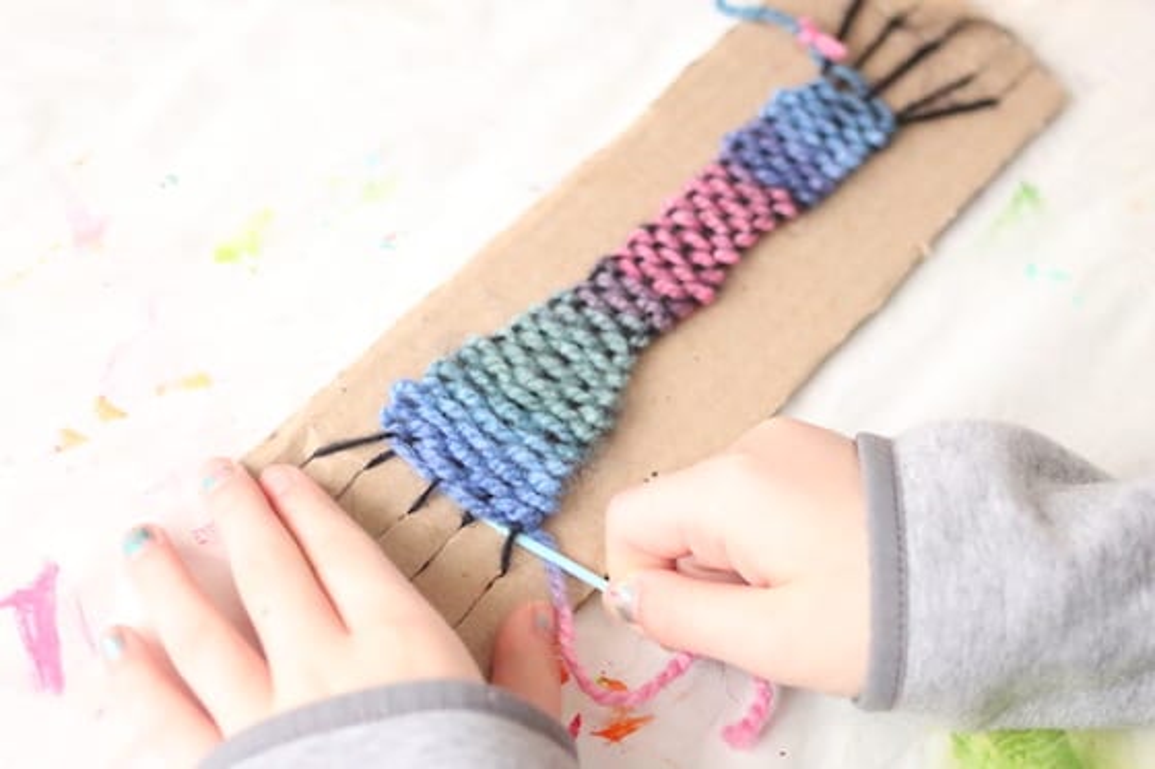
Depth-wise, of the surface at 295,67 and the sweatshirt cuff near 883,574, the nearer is the sweatshirt cuff near 883,574.
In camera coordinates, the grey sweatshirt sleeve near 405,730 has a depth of 16.8 inches.
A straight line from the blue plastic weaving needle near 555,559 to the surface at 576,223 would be 4.0 inches long.
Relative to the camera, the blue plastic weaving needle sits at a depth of 19.1 inches.
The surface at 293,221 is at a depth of 21.1 inches.
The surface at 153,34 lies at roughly 22.1 inches from the camera.
